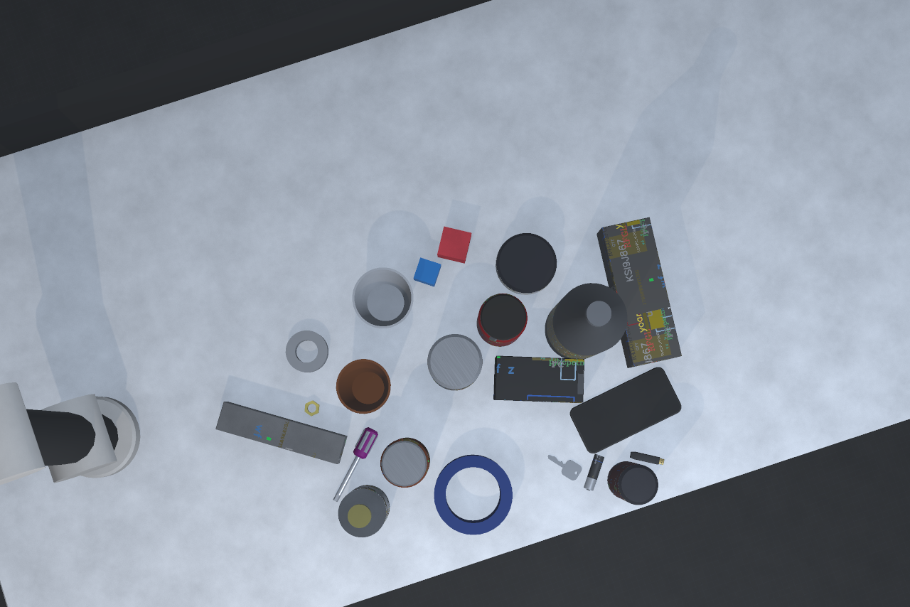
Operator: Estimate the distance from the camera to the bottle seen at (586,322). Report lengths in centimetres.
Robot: 168 cm
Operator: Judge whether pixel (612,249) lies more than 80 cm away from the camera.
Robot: yes
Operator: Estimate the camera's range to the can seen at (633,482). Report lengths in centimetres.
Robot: 182 cm
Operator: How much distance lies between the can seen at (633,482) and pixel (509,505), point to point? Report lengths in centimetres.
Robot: 18 cm
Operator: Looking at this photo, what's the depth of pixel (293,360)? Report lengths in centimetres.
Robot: 195 cm
